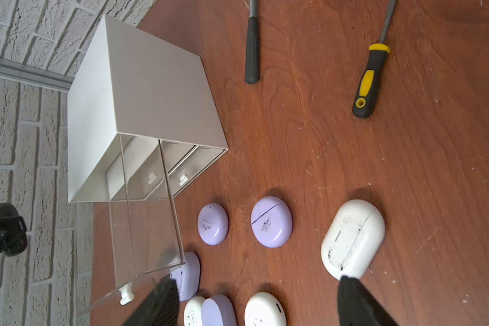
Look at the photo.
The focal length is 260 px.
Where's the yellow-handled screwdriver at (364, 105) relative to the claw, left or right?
right
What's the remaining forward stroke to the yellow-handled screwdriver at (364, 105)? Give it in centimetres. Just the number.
15.6
